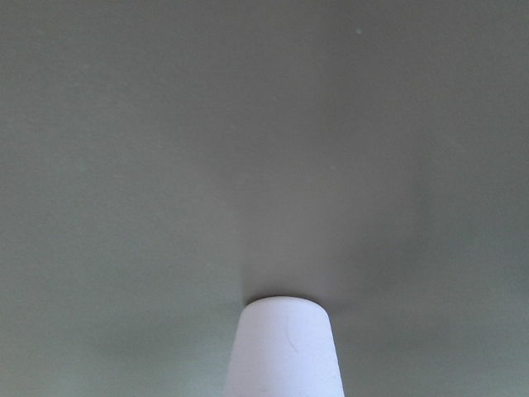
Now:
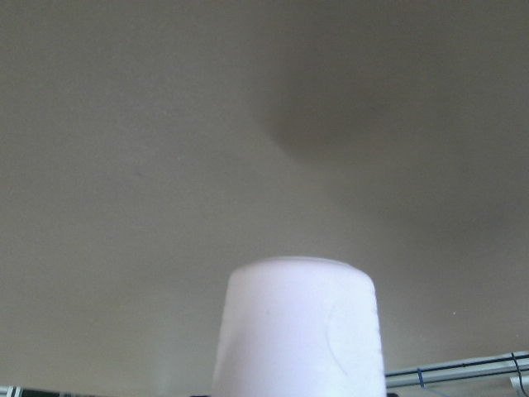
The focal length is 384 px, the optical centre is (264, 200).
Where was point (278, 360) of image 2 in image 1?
out of view
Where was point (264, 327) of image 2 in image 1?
out of view
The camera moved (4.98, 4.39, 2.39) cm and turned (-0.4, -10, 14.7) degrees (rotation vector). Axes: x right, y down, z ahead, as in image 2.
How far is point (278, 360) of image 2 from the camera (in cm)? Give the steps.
Same point in image 1: out of view, so can't triangulate
Depth by eye: about 10.0 cm
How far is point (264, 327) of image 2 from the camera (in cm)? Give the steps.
Same point in image 1: out of view, so can't triangulate
Depth by eye: about 10.6 cm
